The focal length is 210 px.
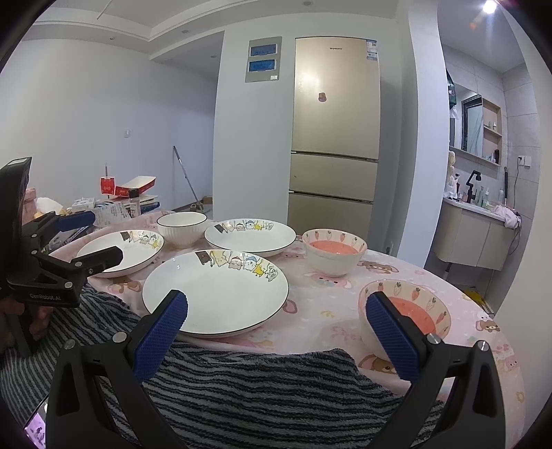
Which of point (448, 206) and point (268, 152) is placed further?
point (268, 152)

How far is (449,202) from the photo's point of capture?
41.39 inches

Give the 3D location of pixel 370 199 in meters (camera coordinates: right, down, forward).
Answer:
(0.559, -0.184, 1.144)

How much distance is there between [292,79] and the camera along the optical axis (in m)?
1.484

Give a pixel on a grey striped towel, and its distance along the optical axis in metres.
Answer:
(242,397), 0.117 metres

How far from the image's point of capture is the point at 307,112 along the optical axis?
3.620ft

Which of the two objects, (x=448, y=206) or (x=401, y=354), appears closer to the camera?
(x=401, y=354)

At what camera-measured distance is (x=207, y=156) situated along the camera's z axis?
11.833 ft

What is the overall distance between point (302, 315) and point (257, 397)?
159 mm

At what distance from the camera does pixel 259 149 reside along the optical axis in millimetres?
1794

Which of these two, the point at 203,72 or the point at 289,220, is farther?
the point at 203,72

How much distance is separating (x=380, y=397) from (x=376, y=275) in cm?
28.8

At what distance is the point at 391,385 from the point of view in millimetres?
147

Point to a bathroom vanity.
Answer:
[476, 235]

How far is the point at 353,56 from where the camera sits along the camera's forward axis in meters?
0.881

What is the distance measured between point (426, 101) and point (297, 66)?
83.3cm

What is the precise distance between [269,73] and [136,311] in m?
1.994

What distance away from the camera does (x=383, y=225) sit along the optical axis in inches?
65.00

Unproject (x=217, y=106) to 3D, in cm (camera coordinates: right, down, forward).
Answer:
(-56.4, -121.5, 177.2)
